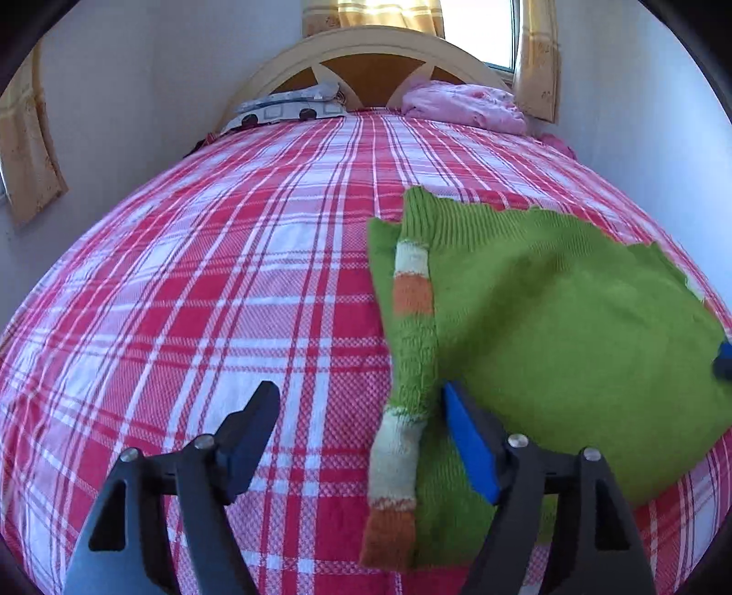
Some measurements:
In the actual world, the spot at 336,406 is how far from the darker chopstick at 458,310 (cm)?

Can't see any darker chopstick

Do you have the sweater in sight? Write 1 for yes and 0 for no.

1

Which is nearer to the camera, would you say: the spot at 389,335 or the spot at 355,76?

spot at 389,335

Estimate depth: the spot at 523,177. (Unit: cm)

40.4

